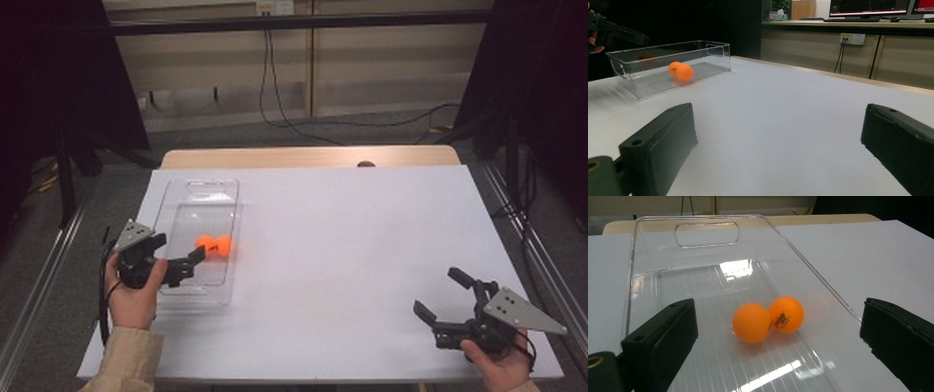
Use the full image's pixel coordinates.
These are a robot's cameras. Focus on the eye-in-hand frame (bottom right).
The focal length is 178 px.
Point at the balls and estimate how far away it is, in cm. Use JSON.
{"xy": [768, 319], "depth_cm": 17.8}
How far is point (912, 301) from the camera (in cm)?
29.5
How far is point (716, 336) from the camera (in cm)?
19.8
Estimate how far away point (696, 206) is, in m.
1.322
